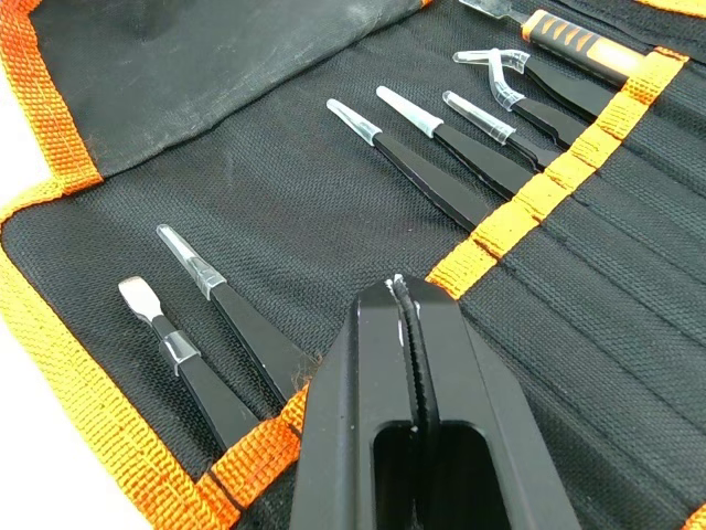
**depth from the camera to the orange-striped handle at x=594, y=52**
about 13.6 cm

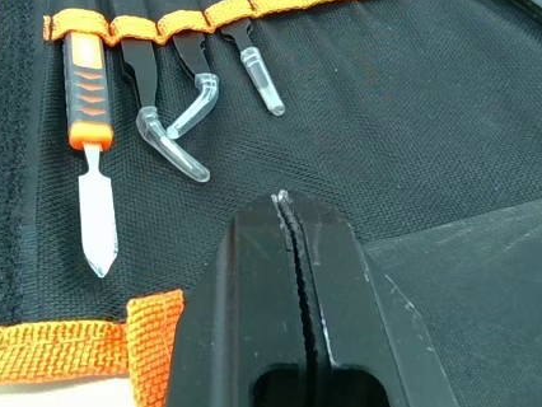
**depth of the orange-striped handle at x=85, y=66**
about 12.7 cm

